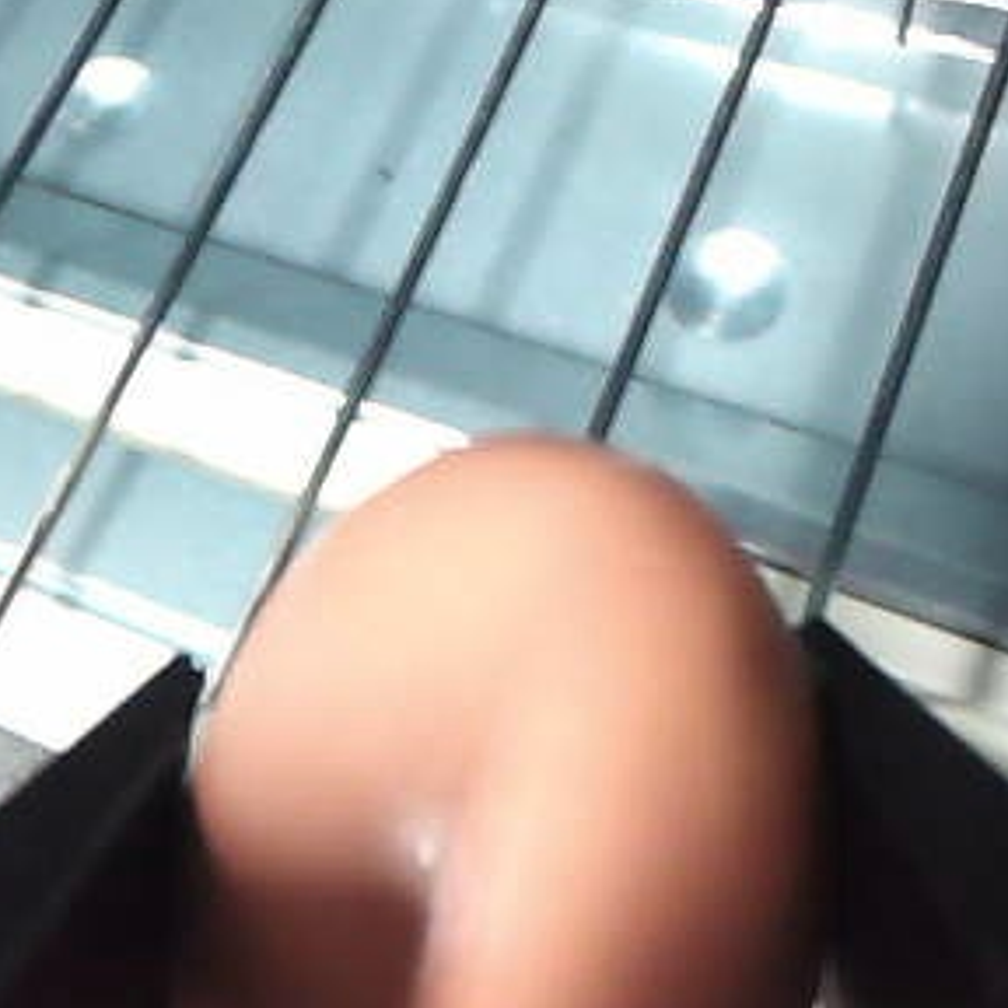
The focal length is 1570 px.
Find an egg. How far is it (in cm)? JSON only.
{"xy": [505, 768], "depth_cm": 8.3}
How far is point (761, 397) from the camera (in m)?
0.21
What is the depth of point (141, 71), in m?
0.25
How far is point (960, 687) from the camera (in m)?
0.18
